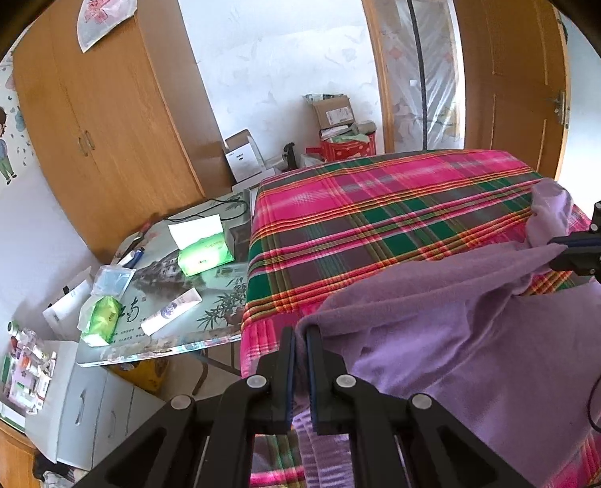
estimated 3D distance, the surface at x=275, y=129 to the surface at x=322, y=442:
144.2 cm.
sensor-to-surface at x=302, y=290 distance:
29.2 cm.
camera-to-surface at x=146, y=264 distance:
65.4 cm.
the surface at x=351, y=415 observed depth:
6.1 cm.
